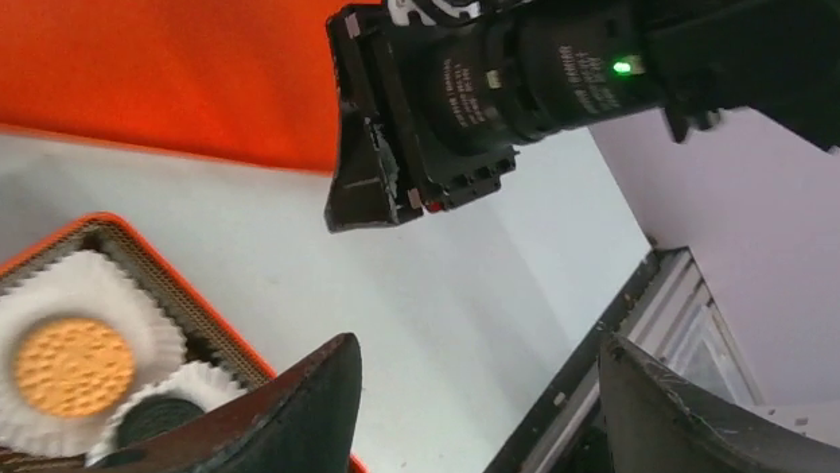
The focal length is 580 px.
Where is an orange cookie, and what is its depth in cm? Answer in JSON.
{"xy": [76, 356], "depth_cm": 27.7}
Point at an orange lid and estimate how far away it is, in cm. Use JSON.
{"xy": [139, 49], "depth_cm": 33.3}
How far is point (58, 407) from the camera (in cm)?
27.0
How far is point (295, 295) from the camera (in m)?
0.370
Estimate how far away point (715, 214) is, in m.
0.660
